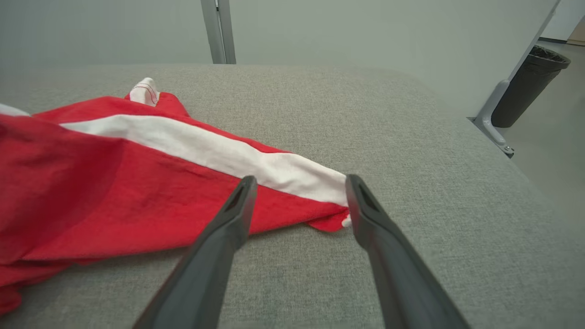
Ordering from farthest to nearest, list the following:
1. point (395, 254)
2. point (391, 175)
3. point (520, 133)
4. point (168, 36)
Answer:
point (520, 133) > point (168, 36) > point (391, 175) > point (395, 254)

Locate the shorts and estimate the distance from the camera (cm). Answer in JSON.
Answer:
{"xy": [137, 183], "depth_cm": 13.6}

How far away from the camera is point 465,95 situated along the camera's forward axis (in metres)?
0.783

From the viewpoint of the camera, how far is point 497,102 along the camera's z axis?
0.779m

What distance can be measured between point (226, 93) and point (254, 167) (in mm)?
179

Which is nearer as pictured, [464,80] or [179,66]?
[179,66]

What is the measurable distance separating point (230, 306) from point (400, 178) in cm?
17.2

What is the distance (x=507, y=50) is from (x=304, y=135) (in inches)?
33.50

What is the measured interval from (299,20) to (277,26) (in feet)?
0.211

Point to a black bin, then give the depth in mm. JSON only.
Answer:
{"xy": [530, 87], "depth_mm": 782}

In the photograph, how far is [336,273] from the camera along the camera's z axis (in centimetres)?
14.7

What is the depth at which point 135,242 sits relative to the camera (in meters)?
0.130

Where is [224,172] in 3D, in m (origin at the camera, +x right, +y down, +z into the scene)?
(-0.046, 0.006, 0.150)

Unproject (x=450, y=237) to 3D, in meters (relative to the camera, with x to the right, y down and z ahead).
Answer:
(0.122, 0.058, 0.172)

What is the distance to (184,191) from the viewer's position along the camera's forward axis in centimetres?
14.4

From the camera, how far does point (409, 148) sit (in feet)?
0.787

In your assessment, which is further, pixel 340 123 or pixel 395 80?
pixel 395 80

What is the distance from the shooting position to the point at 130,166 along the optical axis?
13.5cm

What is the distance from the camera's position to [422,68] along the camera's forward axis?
0.717 metres
